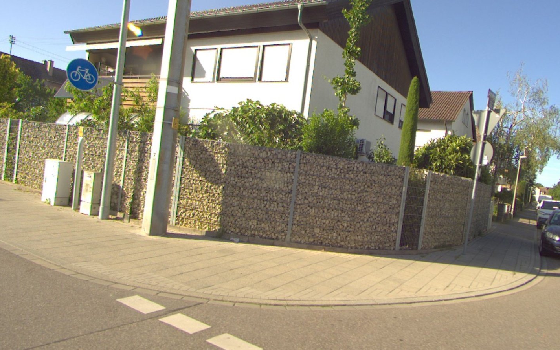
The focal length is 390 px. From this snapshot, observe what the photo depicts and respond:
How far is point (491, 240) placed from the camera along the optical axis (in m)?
12.7

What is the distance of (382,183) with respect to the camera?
803cm

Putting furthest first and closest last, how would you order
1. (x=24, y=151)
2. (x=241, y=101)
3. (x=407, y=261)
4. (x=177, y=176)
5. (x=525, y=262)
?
(x=241, y=101) → (x=24, y=151) → (x=525, y=262) → (x=177, y=176) → (x=407, y=261)

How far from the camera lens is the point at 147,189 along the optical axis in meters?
8.66

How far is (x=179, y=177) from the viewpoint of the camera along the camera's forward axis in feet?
27.6

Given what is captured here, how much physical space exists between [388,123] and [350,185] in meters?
11.1

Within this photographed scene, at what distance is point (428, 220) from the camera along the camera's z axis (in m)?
8.83

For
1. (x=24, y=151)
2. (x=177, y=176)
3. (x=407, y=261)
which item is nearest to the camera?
(x=407, y=261)

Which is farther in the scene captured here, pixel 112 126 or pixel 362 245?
pixel 112 126

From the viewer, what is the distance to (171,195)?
8325 millimetres

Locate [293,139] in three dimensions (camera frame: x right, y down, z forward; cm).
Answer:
(39, -92, 1059)

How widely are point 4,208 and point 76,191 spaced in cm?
137

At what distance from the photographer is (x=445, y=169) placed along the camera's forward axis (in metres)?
11.5

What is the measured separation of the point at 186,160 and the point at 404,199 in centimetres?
475

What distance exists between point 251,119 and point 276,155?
281 cm

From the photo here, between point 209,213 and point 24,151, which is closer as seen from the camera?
point 209,213

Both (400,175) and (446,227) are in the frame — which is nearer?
(400,175)

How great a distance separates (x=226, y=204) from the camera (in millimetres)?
8035

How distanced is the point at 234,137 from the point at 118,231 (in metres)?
3.18

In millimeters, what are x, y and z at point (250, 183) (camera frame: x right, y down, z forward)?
(-566, 163, 7913)

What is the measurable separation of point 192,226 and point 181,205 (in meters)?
0.51

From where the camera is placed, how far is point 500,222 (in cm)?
2139

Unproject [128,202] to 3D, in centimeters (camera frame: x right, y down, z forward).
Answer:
(-335, 59, 903)
